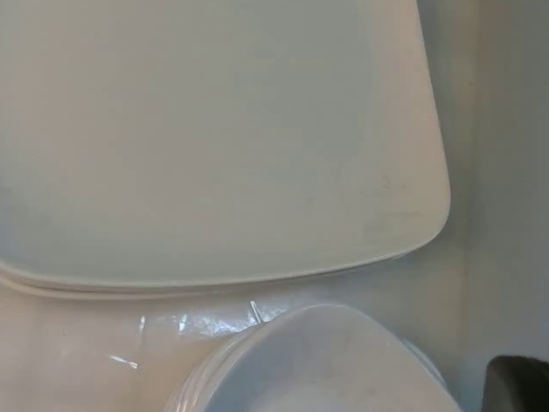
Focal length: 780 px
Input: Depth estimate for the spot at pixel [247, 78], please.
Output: 387 millimetres
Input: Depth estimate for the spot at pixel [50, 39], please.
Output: 351 millimetres
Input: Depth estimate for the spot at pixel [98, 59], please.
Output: 358 millimetres
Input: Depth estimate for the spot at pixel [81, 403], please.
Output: 348 millimetres
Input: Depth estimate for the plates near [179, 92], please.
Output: 371 millimetres
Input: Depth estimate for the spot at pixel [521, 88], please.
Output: 446 millimetres
